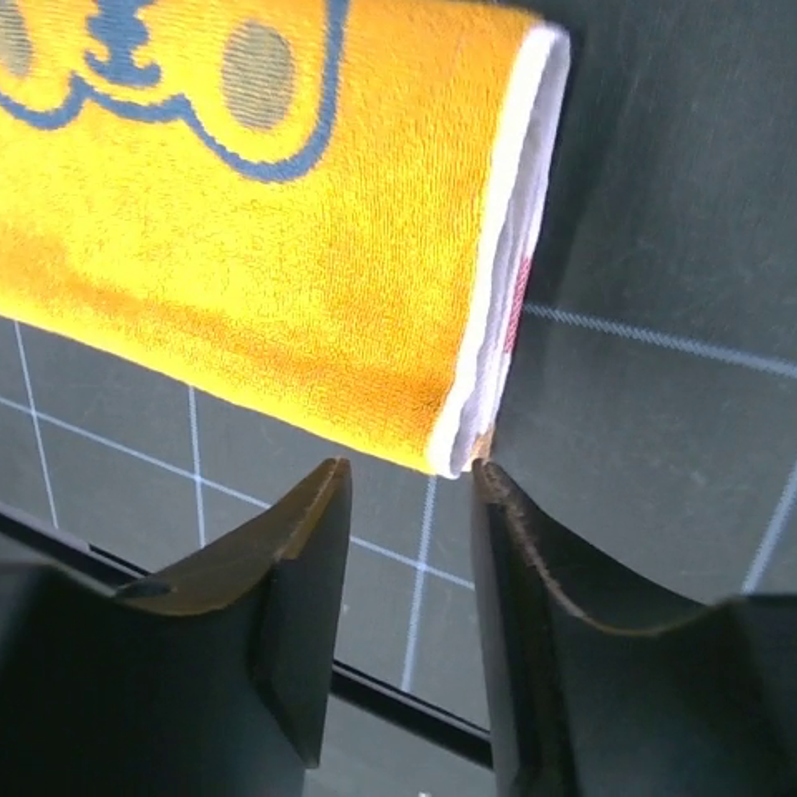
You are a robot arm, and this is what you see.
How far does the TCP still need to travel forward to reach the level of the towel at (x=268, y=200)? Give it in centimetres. Roughly 8 centimetres
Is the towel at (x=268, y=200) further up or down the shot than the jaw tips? Up
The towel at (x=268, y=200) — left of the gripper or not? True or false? True
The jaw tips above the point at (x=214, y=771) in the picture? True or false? True
